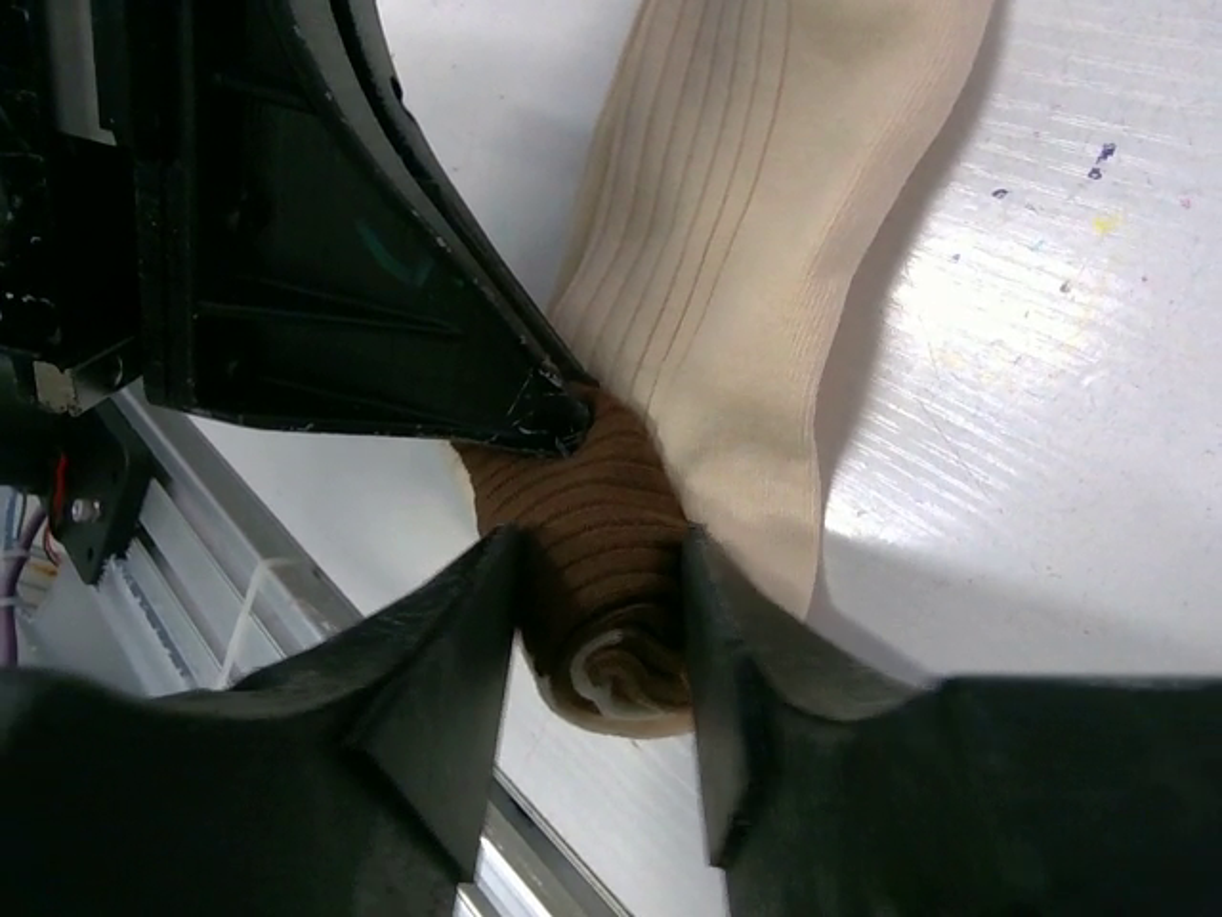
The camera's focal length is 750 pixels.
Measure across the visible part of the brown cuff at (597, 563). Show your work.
Real size ≈ 6.1 cm
Edge pixels: (558, 459), (661, 734)
Size in the image = √((661 − 558)² + (734 − 459)²) = 294 px
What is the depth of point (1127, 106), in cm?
12.7
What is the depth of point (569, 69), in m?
0.206
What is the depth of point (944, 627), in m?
0.136
